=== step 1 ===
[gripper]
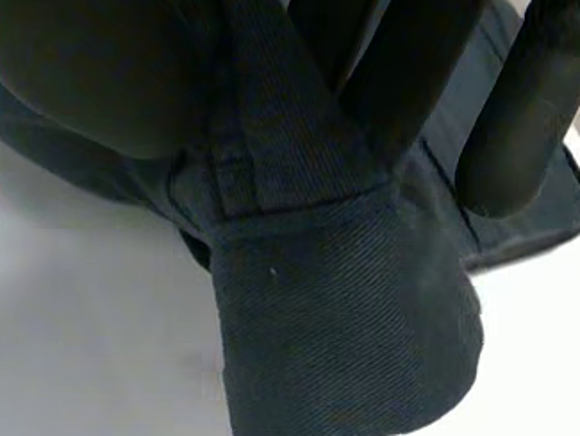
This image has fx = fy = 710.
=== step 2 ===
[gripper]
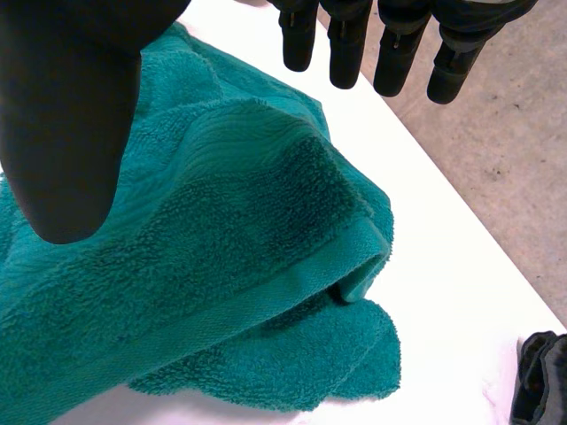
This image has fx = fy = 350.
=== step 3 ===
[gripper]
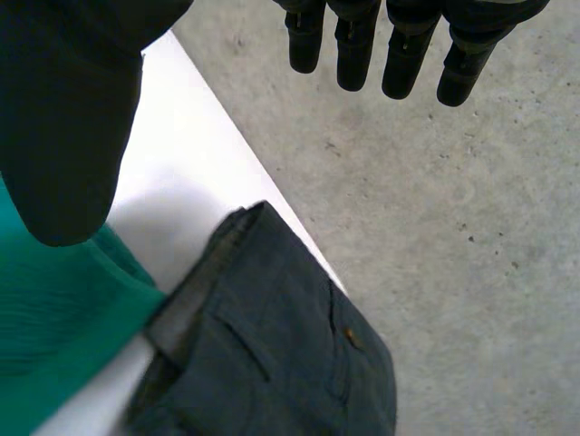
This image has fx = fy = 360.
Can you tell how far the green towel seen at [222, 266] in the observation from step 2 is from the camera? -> 0.144 m from the camera.
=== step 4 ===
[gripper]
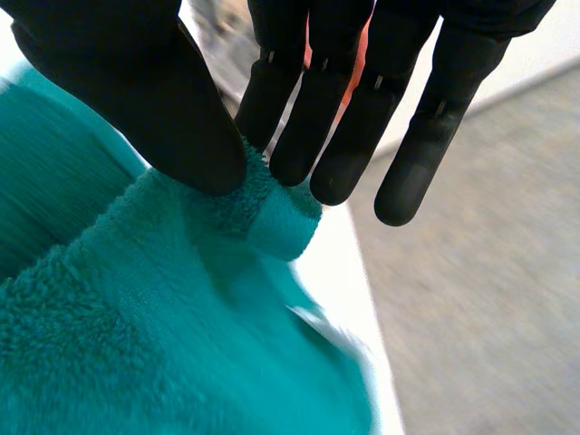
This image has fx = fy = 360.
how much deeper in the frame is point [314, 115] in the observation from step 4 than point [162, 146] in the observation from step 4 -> 0.061 m.
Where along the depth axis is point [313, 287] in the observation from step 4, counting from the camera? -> Looks like 0.414 m.
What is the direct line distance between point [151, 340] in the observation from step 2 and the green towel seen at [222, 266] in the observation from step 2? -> Around 0.038 m.
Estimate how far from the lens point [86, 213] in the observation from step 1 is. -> Estimated at 0.215 m.
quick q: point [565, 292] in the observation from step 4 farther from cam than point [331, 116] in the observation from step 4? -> Yes
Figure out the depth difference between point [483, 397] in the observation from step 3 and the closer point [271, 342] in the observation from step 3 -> 0.400 m behind.
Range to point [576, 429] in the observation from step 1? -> Looks like 0.347 m.
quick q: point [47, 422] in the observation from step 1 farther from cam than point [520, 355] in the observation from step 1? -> No
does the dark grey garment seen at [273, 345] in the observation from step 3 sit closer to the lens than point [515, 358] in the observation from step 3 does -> Yes
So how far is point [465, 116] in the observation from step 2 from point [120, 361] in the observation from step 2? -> Straight line: 0.710 m.
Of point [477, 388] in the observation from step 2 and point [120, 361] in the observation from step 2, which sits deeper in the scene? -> Point [477, 388] in the observation from step 2 is more distant.
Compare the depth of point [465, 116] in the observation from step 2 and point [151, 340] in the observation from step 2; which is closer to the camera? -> Closer: point [151, 340] in the observation from step 2
